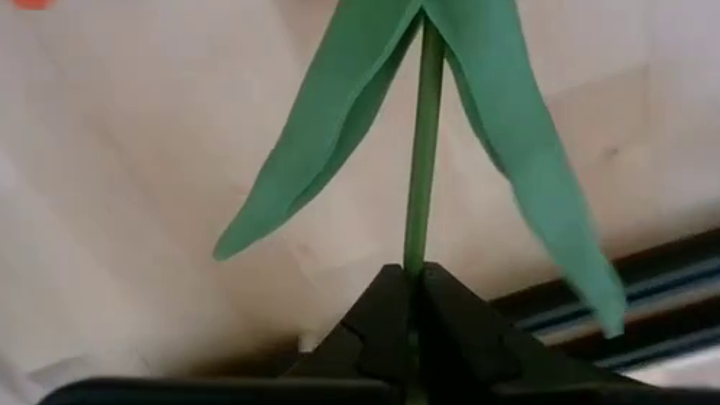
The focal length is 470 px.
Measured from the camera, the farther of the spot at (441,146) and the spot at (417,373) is the spot at (441,146).
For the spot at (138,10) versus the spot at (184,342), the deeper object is the spot at (184,342).
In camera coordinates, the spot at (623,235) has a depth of 25.4 centimetres.
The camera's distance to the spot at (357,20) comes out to 8.1 centimetres.
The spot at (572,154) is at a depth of 22.9 centimetres.
